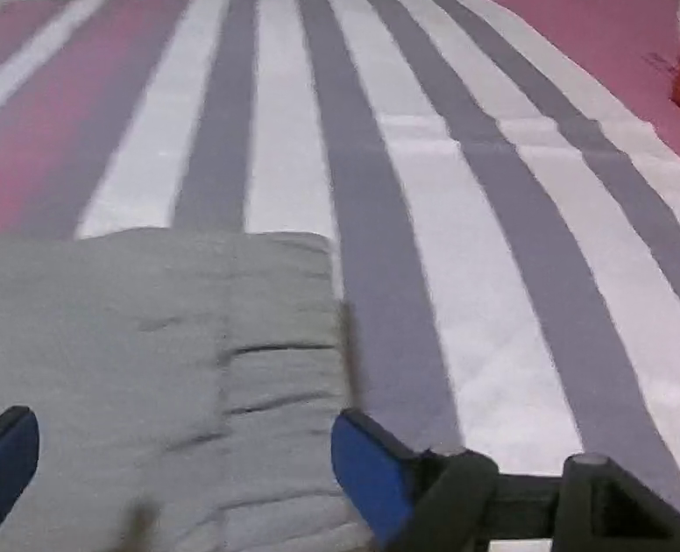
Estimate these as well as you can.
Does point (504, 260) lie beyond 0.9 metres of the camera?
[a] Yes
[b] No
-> [b] No
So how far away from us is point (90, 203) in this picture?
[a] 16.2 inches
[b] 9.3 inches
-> [a] 16.2 inches
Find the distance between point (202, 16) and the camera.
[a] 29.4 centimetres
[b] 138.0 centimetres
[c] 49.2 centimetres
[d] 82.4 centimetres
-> [d] 82.4 centimetres
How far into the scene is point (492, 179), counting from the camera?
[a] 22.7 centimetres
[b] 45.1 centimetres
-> [b] 45.1 centimetres
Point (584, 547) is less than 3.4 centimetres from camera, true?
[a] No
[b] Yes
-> [a] No
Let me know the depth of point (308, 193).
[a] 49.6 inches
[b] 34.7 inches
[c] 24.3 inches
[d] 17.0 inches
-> [d] 17.0 inches
